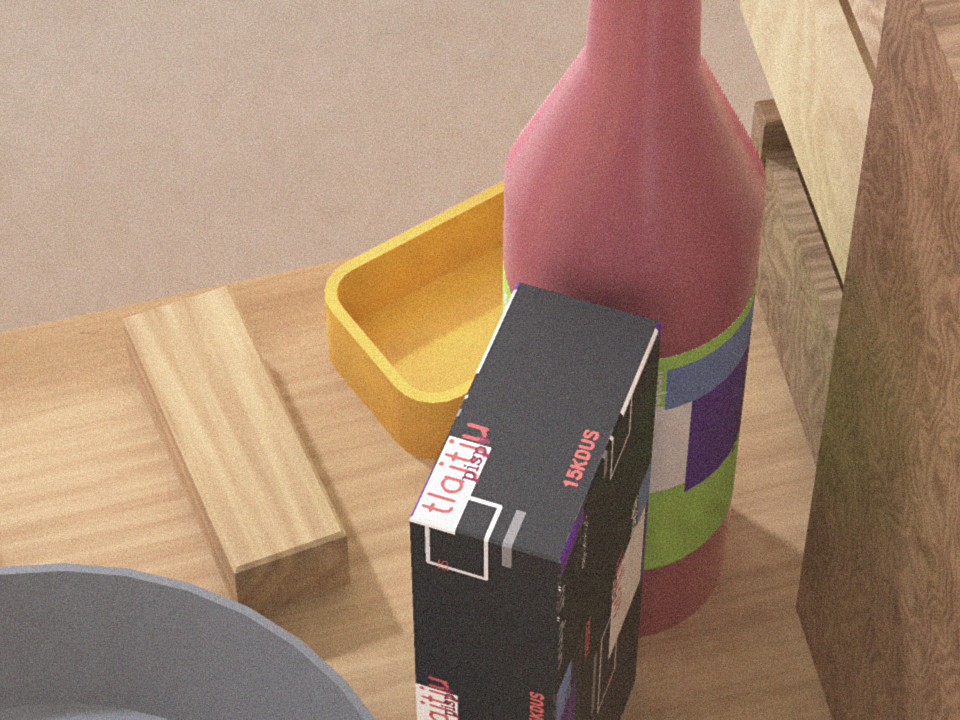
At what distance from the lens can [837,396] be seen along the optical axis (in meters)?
0.876

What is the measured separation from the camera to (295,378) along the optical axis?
1.041 m

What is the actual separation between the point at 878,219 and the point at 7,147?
1.726ft

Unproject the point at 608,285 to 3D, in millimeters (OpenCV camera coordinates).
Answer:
(36, -21, 829)

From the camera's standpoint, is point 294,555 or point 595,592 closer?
point 595,592

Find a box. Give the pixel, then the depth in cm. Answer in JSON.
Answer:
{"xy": [539, 520], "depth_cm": 77.1}

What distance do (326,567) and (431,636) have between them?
16.3 cm

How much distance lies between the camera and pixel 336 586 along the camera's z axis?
3.226 feet

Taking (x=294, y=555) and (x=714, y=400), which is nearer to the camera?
(x=714, y=400)

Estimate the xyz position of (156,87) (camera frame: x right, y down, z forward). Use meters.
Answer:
(-0.135, -0.113, 1.221)

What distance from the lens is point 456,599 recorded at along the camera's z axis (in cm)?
79.5

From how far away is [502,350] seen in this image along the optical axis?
806 millimetres

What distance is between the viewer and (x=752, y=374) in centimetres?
104.1

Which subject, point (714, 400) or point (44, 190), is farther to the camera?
point (44, 190)

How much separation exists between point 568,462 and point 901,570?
0.115 metres

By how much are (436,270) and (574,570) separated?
0.956ft

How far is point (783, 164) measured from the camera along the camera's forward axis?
0.995 m

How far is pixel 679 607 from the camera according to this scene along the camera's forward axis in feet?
3.178
